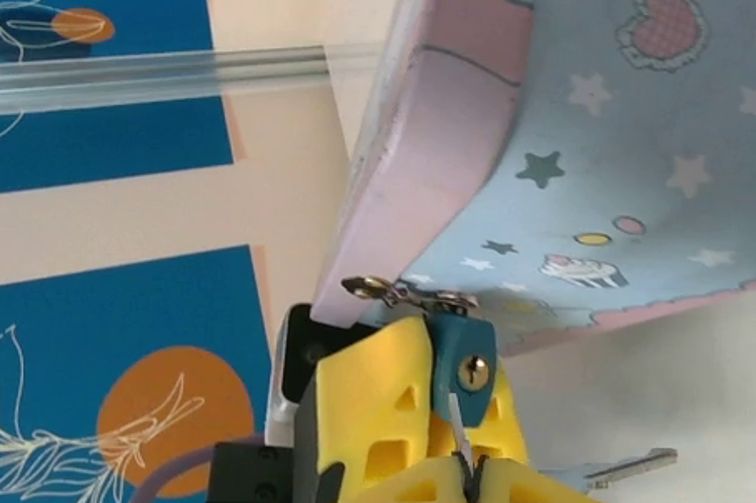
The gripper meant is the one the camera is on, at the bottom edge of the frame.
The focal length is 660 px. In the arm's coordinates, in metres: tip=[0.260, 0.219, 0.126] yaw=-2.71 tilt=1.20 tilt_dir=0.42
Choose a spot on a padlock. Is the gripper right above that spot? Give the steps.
Padlock: at (472, 367)
Going straight down, the gripper lands: right of the picture
Error right in the picture ≈ -0.050 m
Error up in the picture ≈ -0.016 m
Picture right, in the arm's axes = (cos(yaw), sin(yaw)) = (cos(-2.71), sin(-2.71)) = (-0.908, -0.418)
Picture up, in the arm's axes = (-sin(yaw), cos(yaw)) = (0.418, -0.908)
Move = error right * picture right + error up * picture up = -0.050 * (-0.908, -0.418) + (-0.016) * (0.418, -0.908) = (0.039, 0.035) m
New position = tip + move = (0.260, 0.219) + (0.039, 0.035) = (0.299, 0.254) m
Length of the move = sqrt(0.039^2 + 0.035^2) = 0.052 m
Lined up (within 0.02 m)? 0.052 >= 0.02, so no
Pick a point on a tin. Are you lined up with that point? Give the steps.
Tin: at (655, 112)
Going straight down, the gripper lands: right of the picture
Error right in the picture ≈ -0.022 m
Error up in the picture ≈ 0.046 m
Picture right, in the arm's axes = (cos(yaw), sin(yaw)) = (cos(-2.71), sin(-2.71)) = (-0.908, -0.418)
Picture up, in the arm's axes = (-sin(yaw), cos(yaw)) = (0.418, -0.908)
Move = error right * picture right + error up * picture up = -0.022 * (-0.908, -0.418) + 0.046 * (0.418, -0.908) = (0.039, -0.033) m
New position = tip + move = (0.260, 0.219) + (0.039, -0.033) = (0.299, 0.186) m
Length of the move = sqrt(0.039^2 + (-0.033)^2) = 0.051 m
Lined up (within 0.02 m)? 0.051 >= 0.02, so no
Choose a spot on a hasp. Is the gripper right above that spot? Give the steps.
Hasp: at (413, 298)
Going straight down, the gripper lands: right of the picture
Error right in the picture ≈ -0.081 m
Error up in the picture ≈ -0.014 m
Picture right, in the arm's axes = (cos(yaw), sin(yaw)) = (cos(-2.71), sin(-2.71)) = (-0.908, -0.418)
Picture up, in the arm's axes = (-sin(yaw), cos(yaw)) = (0.418, -0.908)
Move = error right * picture right + error up * picture up = -0.081 * (-0.908, -0.418) + (-0.014) * (0.418, -0.908) = (0.068, 0.047) m
New position = tip + move = (0.260, 0.219) + (0.068, 0.047) = (0.328, 0.266) m
Length of the move = sqrt(0.068^2 + 0.047^2) = 0.083 m
Lined up (within 0.02 m)? 0.083 >= 0.02, so no
